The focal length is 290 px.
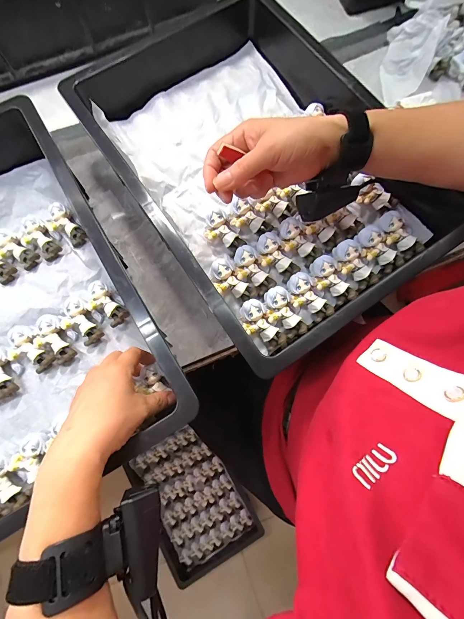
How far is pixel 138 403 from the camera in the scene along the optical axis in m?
0.260

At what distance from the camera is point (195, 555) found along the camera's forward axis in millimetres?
907

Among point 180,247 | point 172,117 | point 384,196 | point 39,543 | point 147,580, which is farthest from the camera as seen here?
point 172,117

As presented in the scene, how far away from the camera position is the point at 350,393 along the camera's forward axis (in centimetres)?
22.4

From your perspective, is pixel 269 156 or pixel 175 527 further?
pixel 175 527

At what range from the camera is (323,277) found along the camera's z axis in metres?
0.343

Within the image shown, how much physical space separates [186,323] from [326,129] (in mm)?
259

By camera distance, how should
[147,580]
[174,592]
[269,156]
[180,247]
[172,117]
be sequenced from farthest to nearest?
[174,592]
[172,117]
[180,247]
[269,156]
[147,580]

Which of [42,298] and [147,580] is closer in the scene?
[147,580]

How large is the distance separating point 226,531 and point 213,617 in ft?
0.668

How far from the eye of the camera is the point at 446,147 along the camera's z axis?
269 mm

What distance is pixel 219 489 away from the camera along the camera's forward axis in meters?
0.946

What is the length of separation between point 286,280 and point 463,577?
0.286 meters

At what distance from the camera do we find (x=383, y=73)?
426 millimetres

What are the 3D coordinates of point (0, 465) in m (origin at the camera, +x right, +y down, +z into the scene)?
(-0.246, 0.166, 0.300)

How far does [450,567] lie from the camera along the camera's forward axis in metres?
0.123

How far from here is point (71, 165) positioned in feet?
1.471

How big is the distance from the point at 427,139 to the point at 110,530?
16.62 inches

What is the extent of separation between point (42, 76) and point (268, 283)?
1.684ft

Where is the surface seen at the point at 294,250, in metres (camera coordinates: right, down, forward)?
(0.080, -0.073, 0.362)

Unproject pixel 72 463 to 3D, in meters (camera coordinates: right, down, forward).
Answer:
(-0.112, 0.110, 0.200)

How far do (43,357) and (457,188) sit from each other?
1.626 ft
